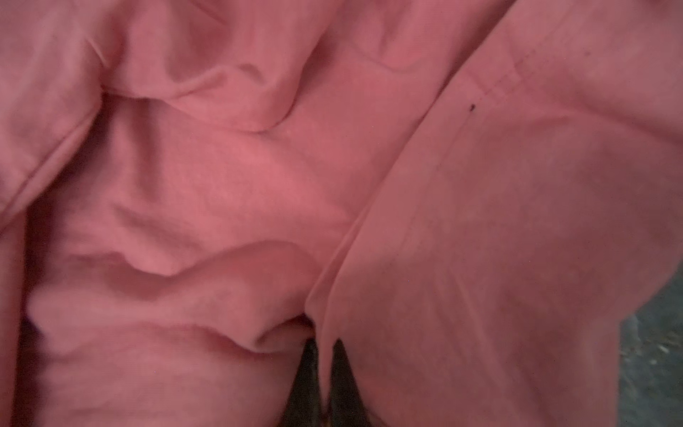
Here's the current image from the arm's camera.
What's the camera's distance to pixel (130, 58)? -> Looks like 7.6 centimeters.
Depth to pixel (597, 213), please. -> It's about 9.6 centimeters away.
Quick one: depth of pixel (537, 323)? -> I'd estimate 9.6 centimeters.
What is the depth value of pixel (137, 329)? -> It's roughly 8.2 centimeters from the lens.
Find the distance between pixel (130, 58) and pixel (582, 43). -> Roughly 16.0 centimeters.
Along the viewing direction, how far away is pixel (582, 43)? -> Looks like 9.1 centimeters.
